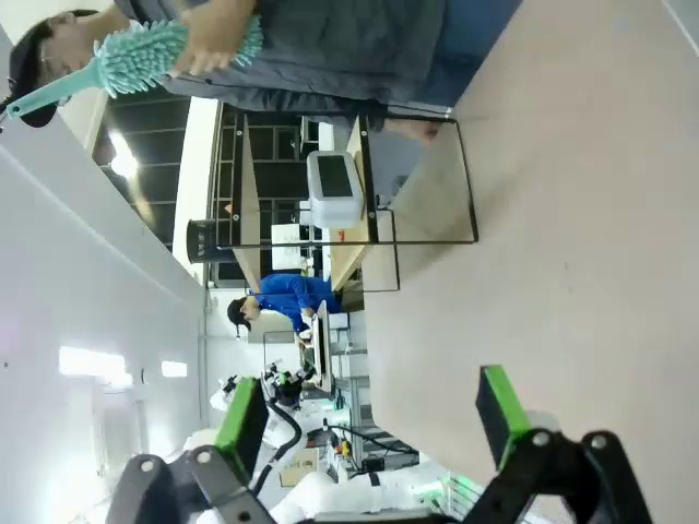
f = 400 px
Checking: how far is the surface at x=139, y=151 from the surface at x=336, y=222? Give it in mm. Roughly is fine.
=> approx. 6411 mm
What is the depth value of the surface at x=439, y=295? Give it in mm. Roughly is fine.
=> approx. 696 mm
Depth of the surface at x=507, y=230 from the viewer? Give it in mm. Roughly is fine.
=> approx. 470 mm
